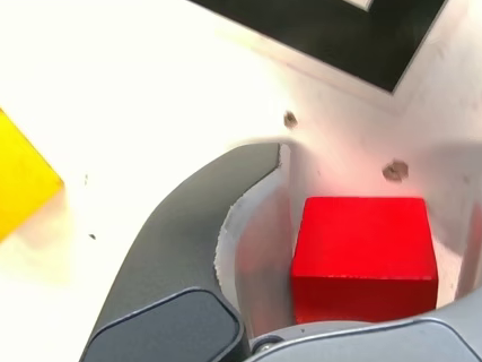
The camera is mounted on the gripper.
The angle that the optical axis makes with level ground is 56 deg.
